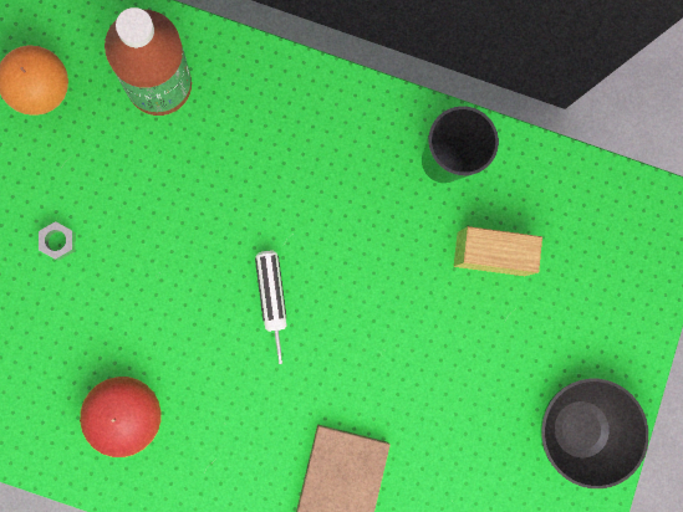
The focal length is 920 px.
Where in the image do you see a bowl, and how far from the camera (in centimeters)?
(595,434), 92.6 centimeters

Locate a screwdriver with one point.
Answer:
(271,295)

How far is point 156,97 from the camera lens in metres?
0.857

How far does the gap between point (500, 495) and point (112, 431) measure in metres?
0.382

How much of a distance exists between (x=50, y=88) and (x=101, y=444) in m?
0.338

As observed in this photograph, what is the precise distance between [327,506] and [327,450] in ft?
0.171

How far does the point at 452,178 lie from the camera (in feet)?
2.888

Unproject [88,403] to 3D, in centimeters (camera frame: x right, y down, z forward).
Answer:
(-23.1, 13.5, 83.8)

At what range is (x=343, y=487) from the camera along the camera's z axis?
2.899ft

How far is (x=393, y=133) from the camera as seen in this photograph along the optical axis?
3.092ft

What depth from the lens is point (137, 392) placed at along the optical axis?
0.843 metres

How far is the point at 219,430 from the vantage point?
0.901 meters

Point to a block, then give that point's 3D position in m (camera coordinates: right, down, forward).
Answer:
(498, 251), at (0.150, -0.004, 0.887)

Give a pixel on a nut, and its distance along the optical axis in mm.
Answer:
[46,236], 892 mm

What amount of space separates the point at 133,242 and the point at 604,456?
511 millimetres

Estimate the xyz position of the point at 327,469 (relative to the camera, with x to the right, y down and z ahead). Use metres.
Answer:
(-0.013, 0.204, 0.884)

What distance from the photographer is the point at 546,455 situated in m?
0.881

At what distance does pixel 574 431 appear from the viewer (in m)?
0.925
